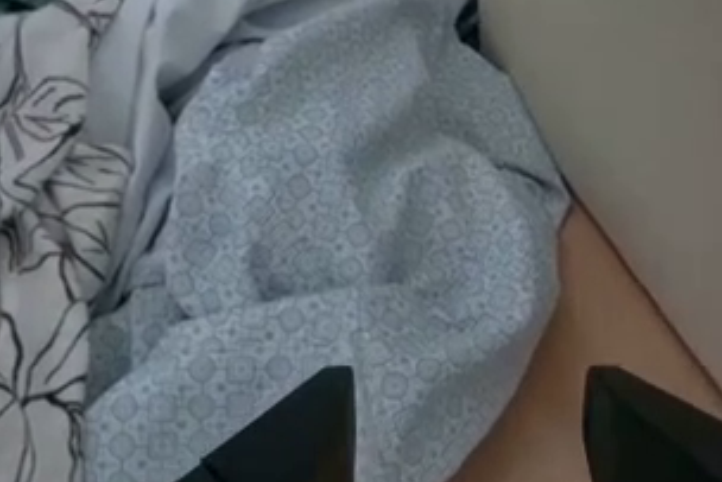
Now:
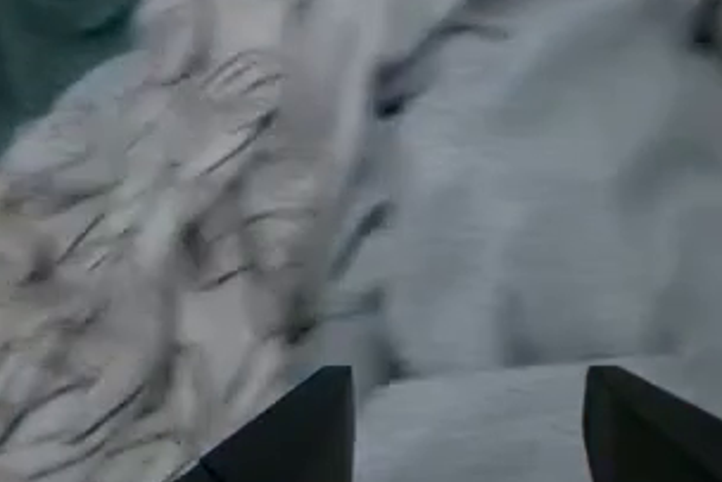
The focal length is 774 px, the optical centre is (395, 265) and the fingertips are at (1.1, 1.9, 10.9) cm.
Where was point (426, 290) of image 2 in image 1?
[193, 251]
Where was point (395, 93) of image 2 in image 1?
[184, 100]
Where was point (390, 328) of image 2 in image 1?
[170, 284]
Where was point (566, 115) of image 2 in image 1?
[311, 102]
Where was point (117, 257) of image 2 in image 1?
out of view
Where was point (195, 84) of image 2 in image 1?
[14, 106]
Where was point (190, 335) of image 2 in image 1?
[12, 307]
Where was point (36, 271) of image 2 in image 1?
out of view
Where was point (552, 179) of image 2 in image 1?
[293, 154]
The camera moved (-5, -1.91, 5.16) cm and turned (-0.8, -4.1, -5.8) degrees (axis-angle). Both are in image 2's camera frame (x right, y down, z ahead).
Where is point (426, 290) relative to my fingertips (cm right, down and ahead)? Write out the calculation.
Match in image 1: (193, 251)
Lens distortion: small
With the camera's turn undone = (193, 251) rotated by (0.8, 4.1, 5.8) degrees = (254, 223)
Parallax in x = 254 - 426 = -172 px
Pixels from centre = 254 - 395 = -141 px
Depth = (focal length * move right - pixels from centre * move ahead) / parallax = (774 * (-5) - (-141) * 5.16) / (-172) = (-3870 - (-727.56)) / (-172) = -3142.44 / (-172) = 18.3 cm
Right of the camera = (x - centre x) * depth / focal length = (426 - 395) * 18.3 / 774 = 0.7 cm
Down from the camera = (y - centre y) * depth / focal length = (290 - 265) * 18.3 / 774 = 0.6 cm
From the fingertips = (right, down, depth) - fingertips = (0.7, 0.6, 18.3) - (1.1, 1.9, 10.9) = (-0.4, -1.3, 7.4) cm
If I closed now, would that point be between the fingertips? no
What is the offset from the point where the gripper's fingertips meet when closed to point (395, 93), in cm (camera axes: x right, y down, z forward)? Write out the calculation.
Match in image 1: (184, 100)
Lens distortion: small
With the camera's turn undone = (184, 100) rotated by (0.8, 4.1, 5.8) degrees = (260, 74)
Parallax in x = 260 - 395 = -135 px
Pixels from centre = 260 - 395 = -135 px
Depth = (focal length * move right - pixels from centre * move ahead) / parallax = (774 * (-5) - (-135) * 5.16) / (-135) = (-3870 - (-696.6)) / (-135) = -3173.4 / (-135) = 23.5 cm
Right of the camera = (x - centre x) * depth / focal length = (395 - 395) * 23.5 / 774 = 0.0 cm
Down from the camera = (y - centre y) * depth / focal length = (93 - 265) * 23.5 / 774 = -5.2 cm
From the fingertips = (right, down, depth) - fingertips = (0.0, -5.2, 23.5) - (1.1, 1.9, 10.9) = (-1.1, -7.1, 12.6) cm
If I closed now, would that point be between the fingertips? no
